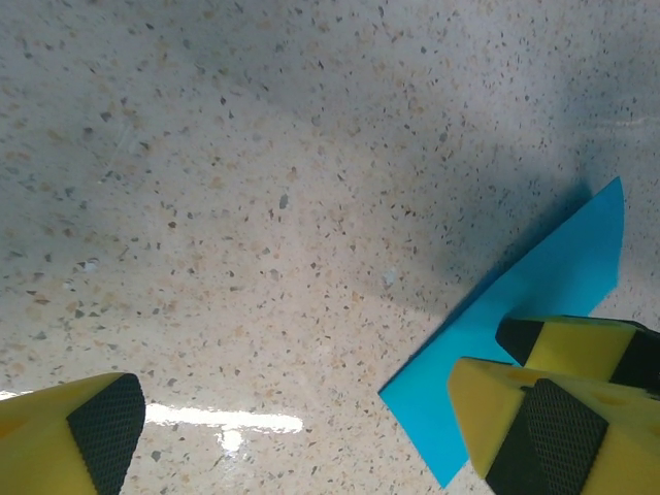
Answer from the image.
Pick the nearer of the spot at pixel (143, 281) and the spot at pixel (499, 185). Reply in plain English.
The spot at pixel (143, 281) is nearer.
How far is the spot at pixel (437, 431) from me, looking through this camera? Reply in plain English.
223 mm.
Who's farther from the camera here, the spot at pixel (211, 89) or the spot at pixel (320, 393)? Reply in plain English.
The spot at pixel (320, 393) sits farther back.
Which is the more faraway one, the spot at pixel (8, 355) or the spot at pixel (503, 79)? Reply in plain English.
The spot at pixel (503, 79) is further away.
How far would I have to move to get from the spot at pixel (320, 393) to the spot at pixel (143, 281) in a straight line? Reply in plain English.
roughly 91 mm
